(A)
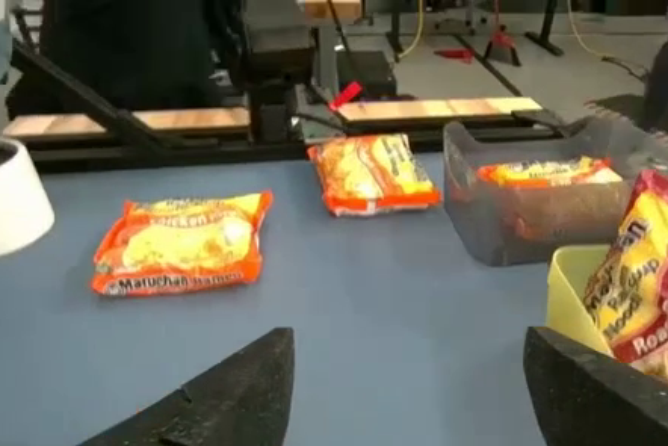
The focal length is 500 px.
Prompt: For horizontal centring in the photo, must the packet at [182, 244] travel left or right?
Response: right

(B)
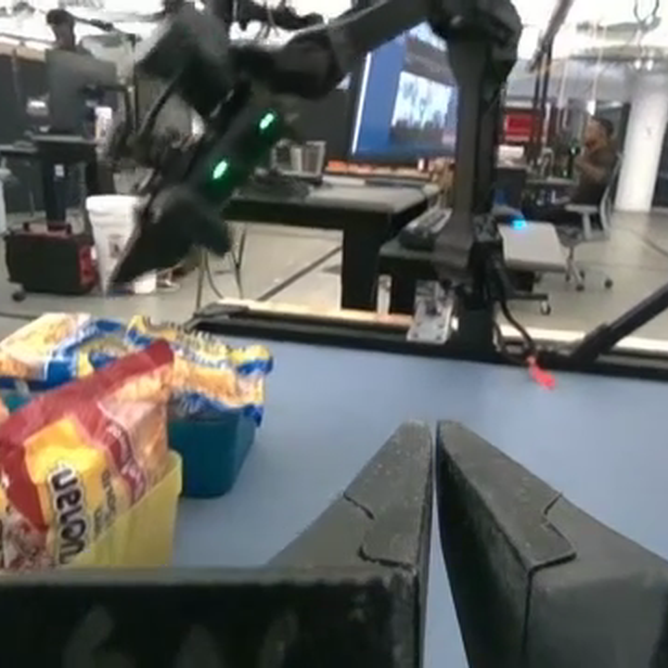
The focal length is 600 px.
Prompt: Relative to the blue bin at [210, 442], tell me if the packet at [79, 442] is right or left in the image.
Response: left

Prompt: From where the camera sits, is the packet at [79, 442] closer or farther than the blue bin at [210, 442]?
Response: closer

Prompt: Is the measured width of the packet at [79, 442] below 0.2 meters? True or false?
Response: true

